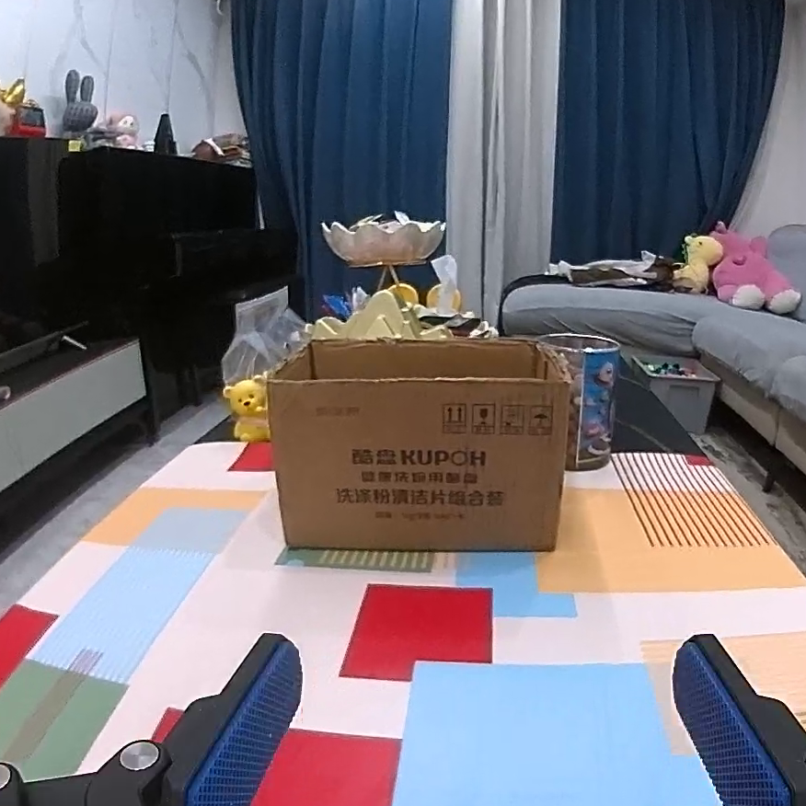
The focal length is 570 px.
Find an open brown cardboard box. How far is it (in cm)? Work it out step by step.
Pixel: (420, 461)
Edge pixels: (273, 444), (564, 444)
Apparent span = 564 - 273 = 291 px
Real span ~ 22.8 cm
Distance = focal length * real span / apparent span = 570 * 22.8 / 291 = 44.7 cm
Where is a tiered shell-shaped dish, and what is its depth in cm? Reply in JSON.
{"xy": [384, 240], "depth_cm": 77.7}
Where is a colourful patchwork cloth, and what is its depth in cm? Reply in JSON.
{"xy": [480, 659], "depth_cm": 35.8}
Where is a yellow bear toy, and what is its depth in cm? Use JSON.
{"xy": [247, 408], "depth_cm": 68.5}
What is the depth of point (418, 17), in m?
2.200
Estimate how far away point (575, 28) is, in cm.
223.7
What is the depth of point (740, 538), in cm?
50.7
